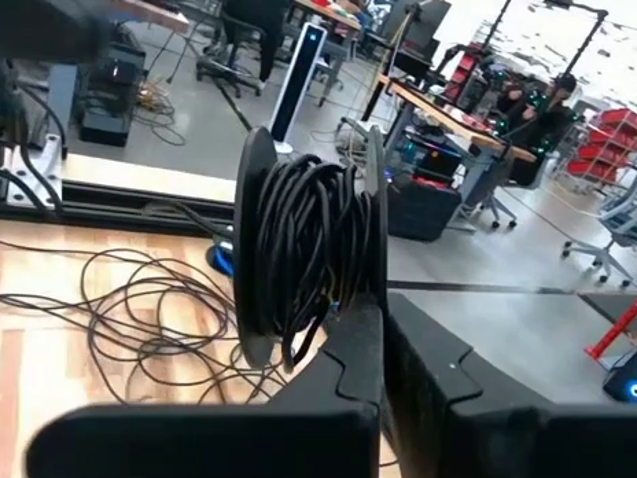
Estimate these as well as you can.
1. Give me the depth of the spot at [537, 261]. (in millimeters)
About 3534 millimeters.
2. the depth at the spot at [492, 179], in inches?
About 129.4 inches.
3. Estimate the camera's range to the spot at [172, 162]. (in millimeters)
About 2587 millimeters.
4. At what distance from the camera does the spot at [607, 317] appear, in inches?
About 122.8 inches.
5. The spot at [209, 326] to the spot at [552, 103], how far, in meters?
About 3.437 meters.
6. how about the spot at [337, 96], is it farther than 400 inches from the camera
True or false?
False.
